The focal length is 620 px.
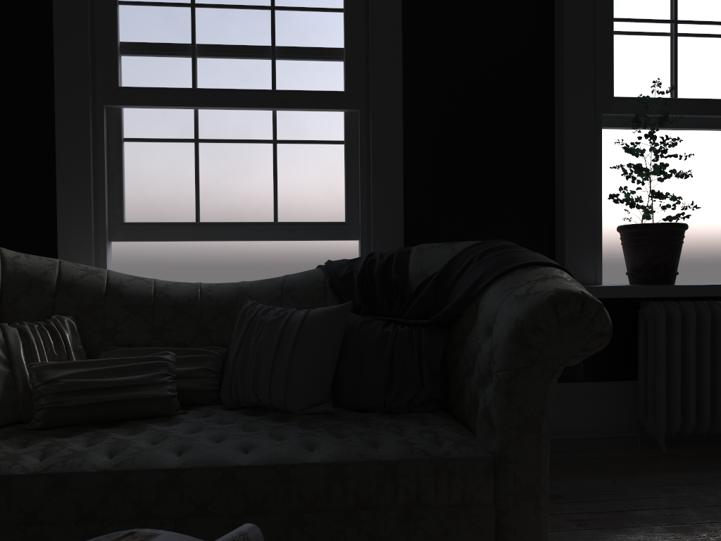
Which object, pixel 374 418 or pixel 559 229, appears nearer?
pixel 374 418

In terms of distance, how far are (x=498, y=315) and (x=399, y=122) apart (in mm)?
1663

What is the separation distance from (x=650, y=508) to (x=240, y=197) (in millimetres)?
2513

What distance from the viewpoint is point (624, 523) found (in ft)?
8.11

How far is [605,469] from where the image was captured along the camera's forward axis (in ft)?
10.3

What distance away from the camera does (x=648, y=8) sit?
365 cm

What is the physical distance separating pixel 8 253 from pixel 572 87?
304cm

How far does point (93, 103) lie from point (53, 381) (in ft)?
5.63

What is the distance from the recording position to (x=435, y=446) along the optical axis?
2.04 meters

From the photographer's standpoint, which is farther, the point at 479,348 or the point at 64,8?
the point at 64,8

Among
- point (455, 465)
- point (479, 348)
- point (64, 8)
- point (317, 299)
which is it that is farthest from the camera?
point (64, 8)

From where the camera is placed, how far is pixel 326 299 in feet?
9.41

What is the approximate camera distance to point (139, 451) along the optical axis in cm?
197

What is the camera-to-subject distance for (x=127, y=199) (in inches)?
134

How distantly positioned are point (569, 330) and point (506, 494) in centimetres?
56

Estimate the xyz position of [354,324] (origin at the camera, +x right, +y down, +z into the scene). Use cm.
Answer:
(-3, 17, 263)

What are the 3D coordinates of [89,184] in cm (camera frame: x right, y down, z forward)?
(-142, -52, 328)

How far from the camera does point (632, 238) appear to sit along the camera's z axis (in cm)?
352

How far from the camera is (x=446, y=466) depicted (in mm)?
1958

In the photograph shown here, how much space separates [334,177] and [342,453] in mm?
1930

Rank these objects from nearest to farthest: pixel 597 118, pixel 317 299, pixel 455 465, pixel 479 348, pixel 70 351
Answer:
1. pixel 455 465
2. pixel 479 348
3. pixel 70 351
4. pixel 317 299
5. pixel 597 118

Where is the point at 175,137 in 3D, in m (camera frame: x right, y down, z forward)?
(-1.02, -0.80, 3.43)

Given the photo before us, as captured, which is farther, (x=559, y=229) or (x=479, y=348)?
(x=559, y=229)
